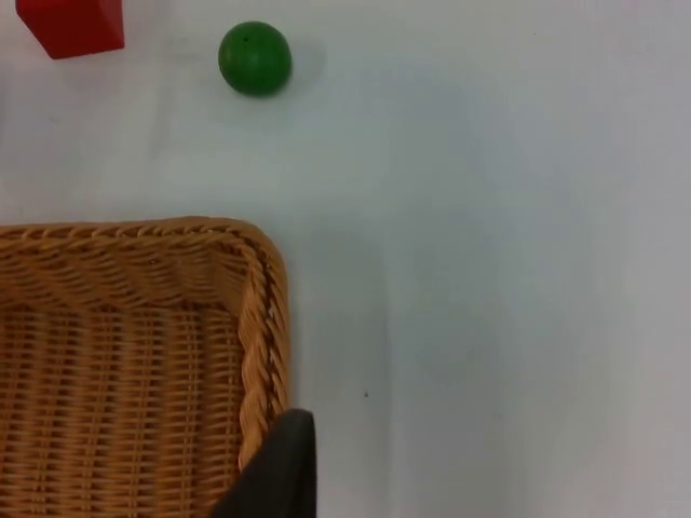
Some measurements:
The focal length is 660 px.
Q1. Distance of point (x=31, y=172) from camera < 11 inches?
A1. no

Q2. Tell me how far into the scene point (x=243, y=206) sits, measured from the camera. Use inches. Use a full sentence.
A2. From the look of it, point (x=243, y=206) is 16 inches from the camera.

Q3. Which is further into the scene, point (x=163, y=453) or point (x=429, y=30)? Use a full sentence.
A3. Depth comparison of point (x=163, y=453) and point (x=429, y=30): the farther is point (x=429, y=30).

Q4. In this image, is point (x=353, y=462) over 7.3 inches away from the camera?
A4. yes

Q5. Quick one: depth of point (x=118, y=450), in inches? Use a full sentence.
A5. Point (x=118, y=450) appears at a camera distance of 14 inches.

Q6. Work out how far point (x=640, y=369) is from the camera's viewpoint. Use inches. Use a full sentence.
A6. The range from the camera to point (x=640, y=369) is 14 inches.

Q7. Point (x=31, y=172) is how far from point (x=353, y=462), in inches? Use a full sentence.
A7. distance from point (x=353, y=462) to point (x=31, y=172) is roughly 11 inches

